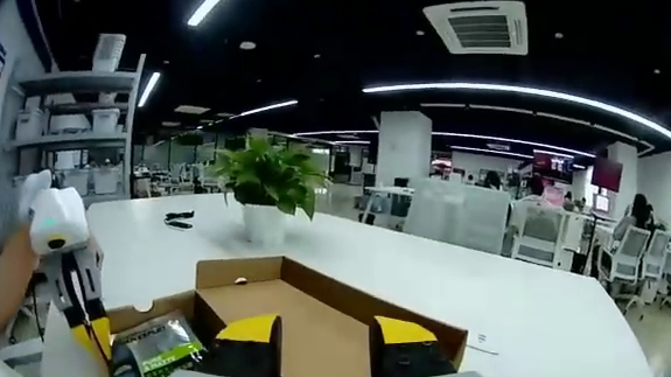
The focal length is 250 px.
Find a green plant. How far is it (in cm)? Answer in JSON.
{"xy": [265, 174], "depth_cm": 69.3}
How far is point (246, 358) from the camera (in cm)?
6.6
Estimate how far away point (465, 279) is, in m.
0.550
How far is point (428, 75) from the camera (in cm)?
285.0
